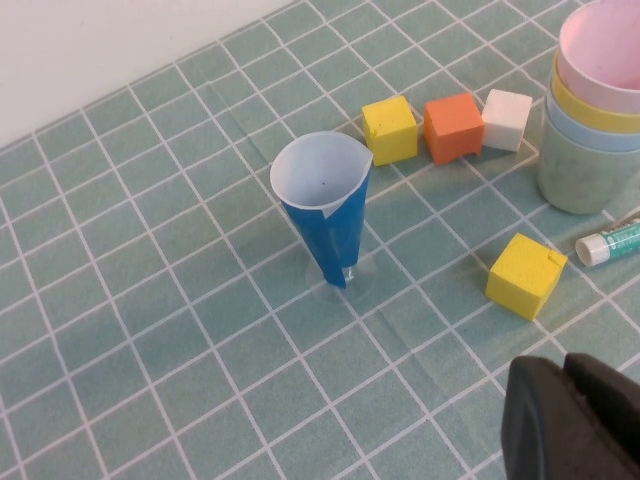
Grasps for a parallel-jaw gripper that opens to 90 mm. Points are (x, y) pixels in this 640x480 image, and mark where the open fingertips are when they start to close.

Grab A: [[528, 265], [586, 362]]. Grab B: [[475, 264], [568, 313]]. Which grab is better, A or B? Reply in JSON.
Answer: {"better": "B", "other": "finger_hits_object"}

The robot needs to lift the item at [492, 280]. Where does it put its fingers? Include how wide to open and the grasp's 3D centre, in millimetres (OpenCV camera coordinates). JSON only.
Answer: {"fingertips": [[483, 263], [564, 306]], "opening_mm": 58, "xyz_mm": [134, 25, 409]}

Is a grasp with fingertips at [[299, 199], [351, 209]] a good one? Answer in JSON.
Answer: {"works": false, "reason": "too_narrow"}

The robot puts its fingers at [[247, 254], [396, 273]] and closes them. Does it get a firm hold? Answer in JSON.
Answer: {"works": false, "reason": "slips"}

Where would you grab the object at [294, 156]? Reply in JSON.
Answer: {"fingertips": [[261, 212], [395, 184]]}

